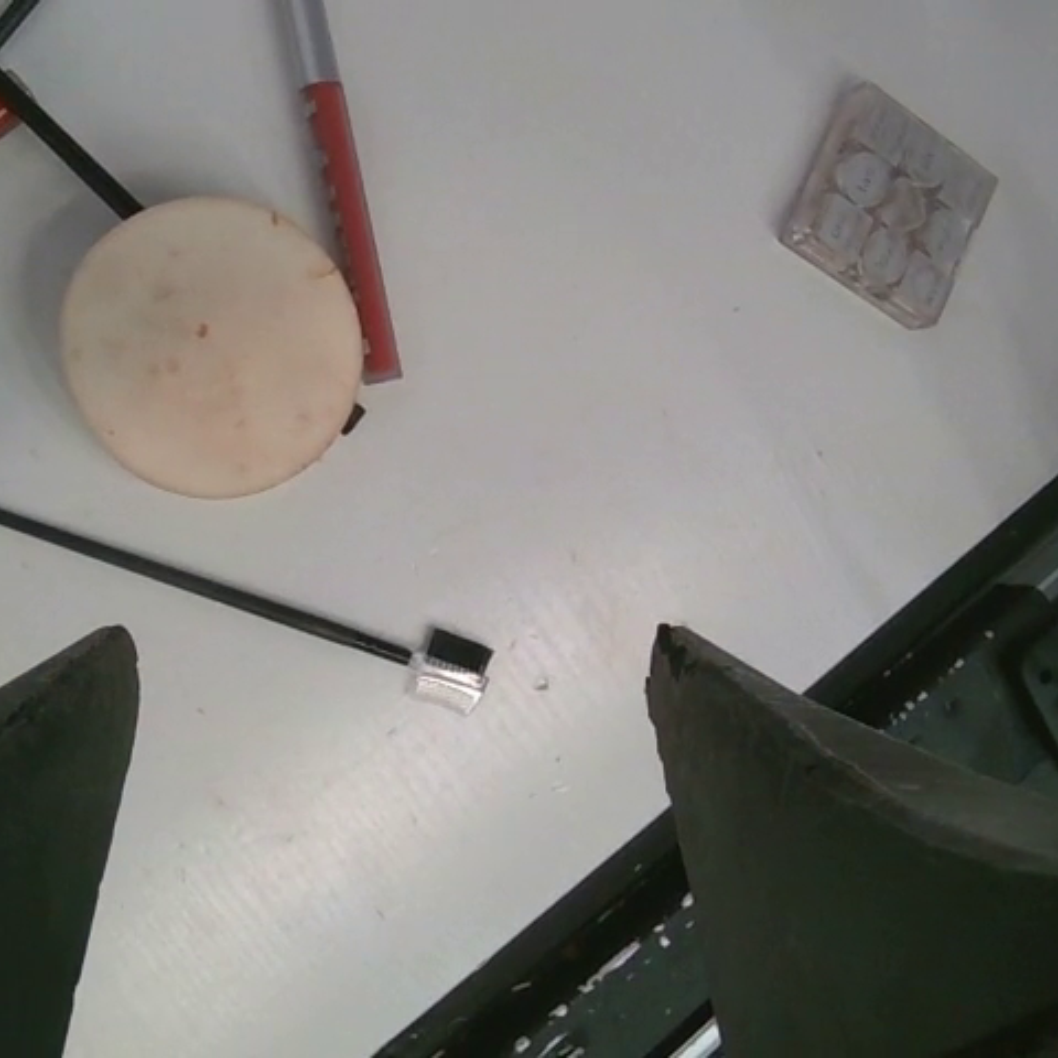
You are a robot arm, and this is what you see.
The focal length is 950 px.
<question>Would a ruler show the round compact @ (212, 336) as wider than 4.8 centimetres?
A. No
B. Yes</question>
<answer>B</answer>
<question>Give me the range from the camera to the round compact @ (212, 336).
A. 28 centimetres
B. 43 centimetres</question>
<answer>A</answer>
